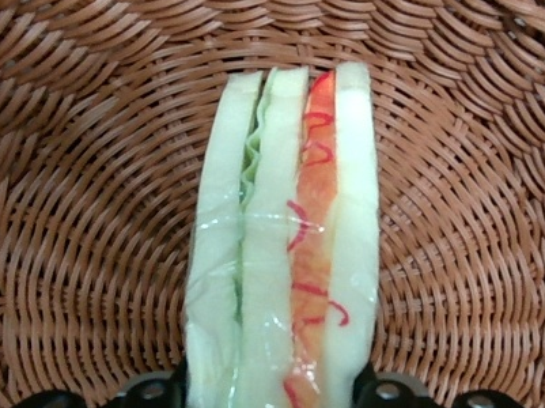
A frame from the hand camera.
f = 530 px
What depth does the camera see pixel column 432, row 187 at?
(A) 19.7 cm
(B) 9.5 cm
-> (A) 19.7 cm
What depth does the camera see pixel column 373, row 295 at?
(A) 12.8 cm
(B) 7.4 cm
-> (A) 12.8 cm
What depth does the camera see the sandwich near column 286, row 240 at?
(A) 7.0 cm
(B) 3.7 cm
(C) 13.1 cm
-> (C) 13.1 cm
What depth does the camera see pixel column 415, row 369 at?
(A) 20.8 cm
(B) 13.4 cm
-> (A) 20.8 cm
